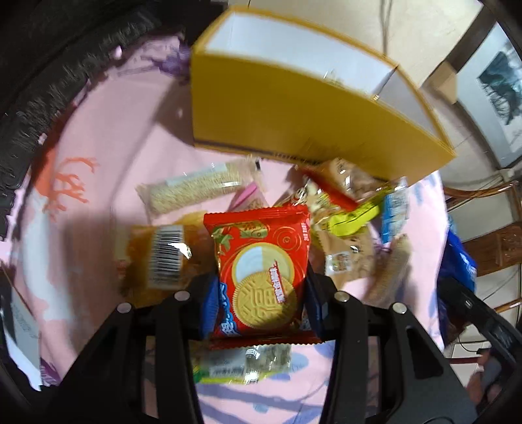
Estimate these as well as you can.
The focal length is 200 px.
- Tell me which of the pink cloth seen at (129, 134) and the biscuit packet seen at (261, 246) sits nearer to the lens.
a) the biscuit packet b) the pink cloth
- a
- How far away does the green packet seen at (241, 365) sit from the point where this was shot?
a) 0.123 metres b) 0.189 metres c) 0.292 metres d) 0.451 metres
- a
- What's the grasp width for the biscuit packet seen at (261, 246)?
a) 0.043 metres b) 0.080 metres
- a
